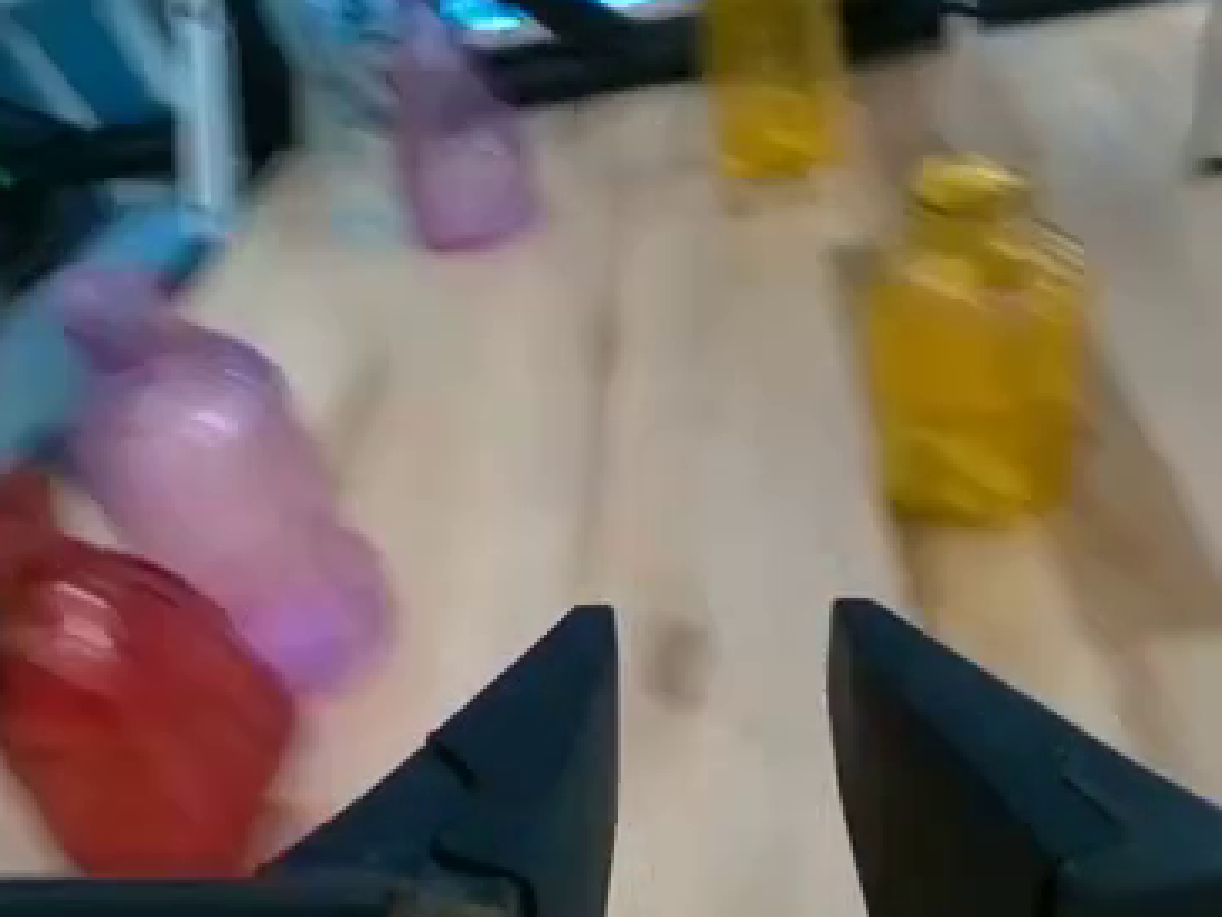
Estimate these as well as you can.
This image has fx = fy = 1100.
Looking at the picture, what's the actual width of the bumpy pink vase @ column 193, row 455? A rough figure will do.
=> 0.05 m
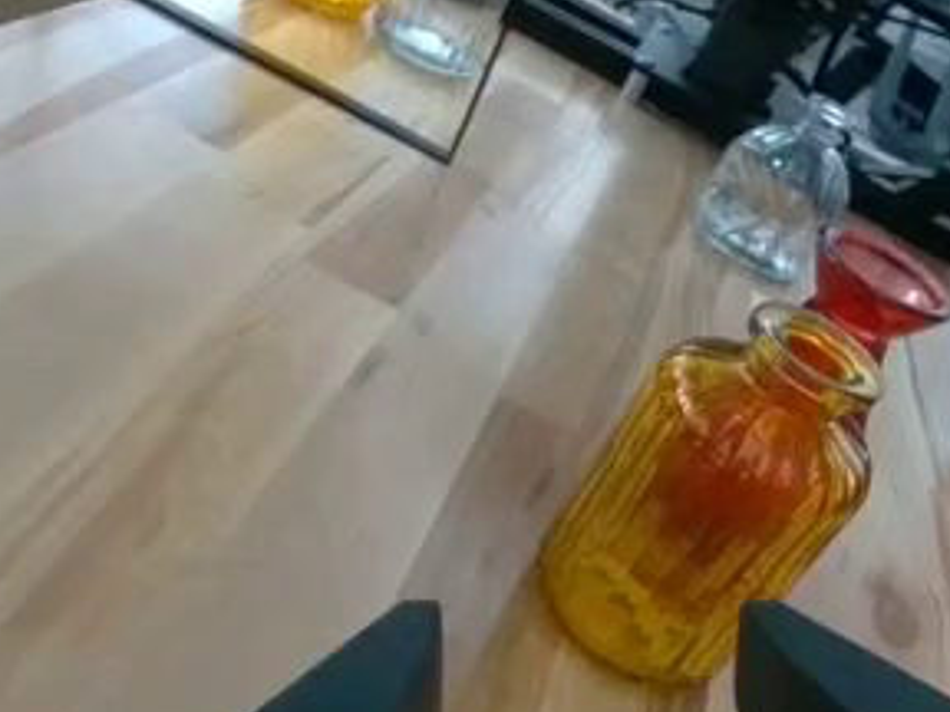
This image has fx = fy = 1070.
Looking at the picture, what's the actual width of the amber vase @ column 724, row 489?
A. 0.51 m B. 0.25 m C. 0.12 m D. 0.06 m
=> D
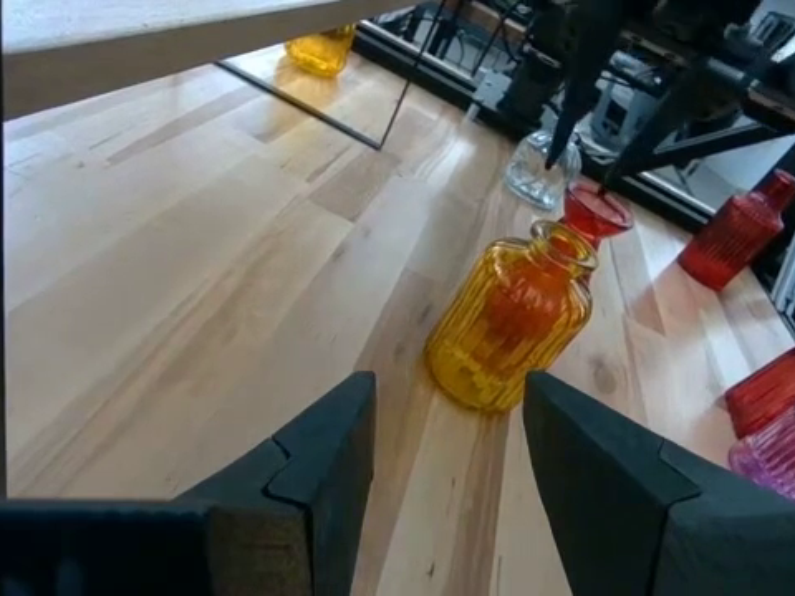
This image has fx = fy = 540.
Looking at the picture, what's the actual width of the red vase @ column 746, row 224?
A. 0.09 m B. 0.06 m
=> B
